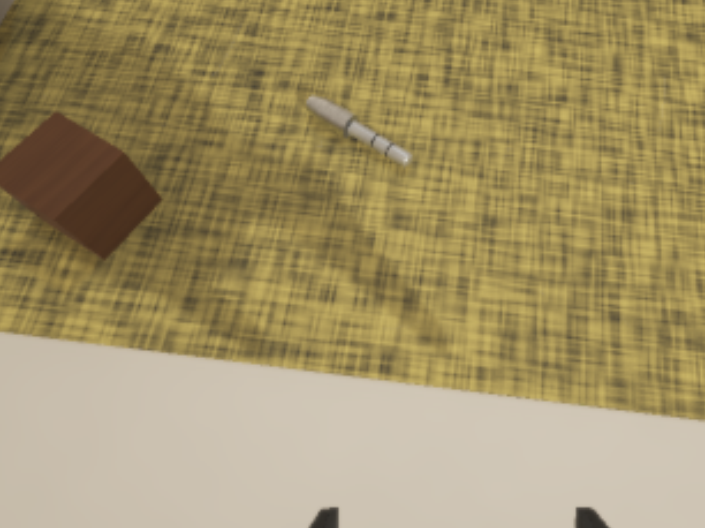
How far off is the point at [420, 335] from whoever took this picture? 0.197 m.
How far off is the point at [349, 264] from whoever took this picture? 0.212 m.
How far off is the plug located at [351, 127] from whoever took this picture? 0.228 m.
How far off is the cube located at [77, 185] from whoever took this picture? 0.198 m.
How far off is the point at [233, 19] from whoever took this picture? 0.269 m.
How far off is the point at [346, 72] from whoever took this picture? 0.251 m.
